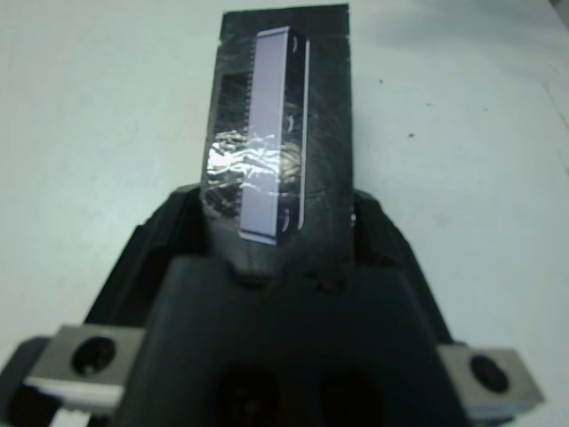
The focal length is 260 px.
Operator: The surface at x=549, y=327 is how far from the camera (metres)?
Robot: 0.108 m
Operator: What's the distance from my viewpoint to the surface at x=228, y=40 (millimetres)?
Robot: 107 mm
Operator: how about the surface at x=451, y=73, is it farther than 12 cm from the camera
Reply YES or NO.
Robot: YES
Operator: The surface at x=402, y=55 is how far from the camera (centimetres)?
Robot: 17.6 cm
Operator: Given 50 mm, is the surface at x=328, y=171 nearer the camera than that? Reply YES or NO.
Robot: NO
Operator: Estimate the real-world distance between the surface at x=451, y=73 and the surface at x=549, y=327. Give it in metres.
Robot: 0.153 m
